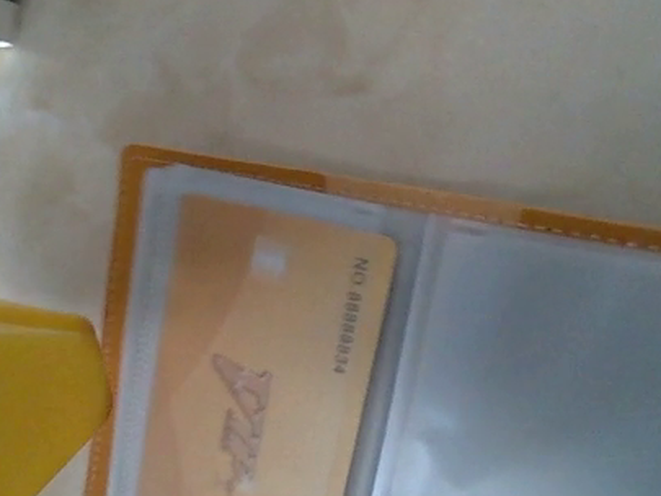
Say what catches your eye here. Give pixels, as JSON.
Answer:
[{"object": "clear sleeves", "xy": [570, 385]}]

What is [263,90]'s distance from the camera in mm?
155

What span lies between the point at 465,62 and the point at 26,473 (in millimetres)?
108

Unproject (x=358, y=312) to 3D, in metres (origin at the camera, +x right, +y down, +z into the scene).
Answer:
(0.006, 0.014, 0.136)

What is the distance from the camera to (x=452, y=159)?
0.132 m

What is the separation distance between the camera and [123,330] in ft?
0.560

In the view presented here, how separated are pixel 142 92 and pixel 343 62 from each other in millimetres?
63

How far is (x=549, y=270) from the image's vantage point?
4.81 inches

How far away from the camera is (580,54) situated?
0.396ft

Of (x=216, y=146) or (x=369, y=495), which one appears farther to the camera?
(x=216, y=146)

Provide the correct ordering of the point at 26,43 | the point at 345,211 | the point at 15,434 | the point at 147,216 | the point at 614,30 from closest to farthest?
the point at 15,434 < the point at 614,30 < the point at 345,211 < the point at 147,216 < the point at 26,43

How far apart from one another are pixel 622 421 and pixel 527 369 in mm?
18

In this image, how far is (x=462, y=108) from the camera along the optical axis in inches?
5.16

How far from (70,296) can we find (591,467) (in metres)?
0.150

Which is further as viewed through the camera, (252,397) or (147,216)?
(147,216)

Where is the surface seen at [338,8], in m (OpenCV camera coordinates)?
(0.001, -0.052, 0.146)

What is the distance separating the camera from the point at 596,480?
11.0cm

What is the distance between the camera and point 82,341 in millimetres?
103
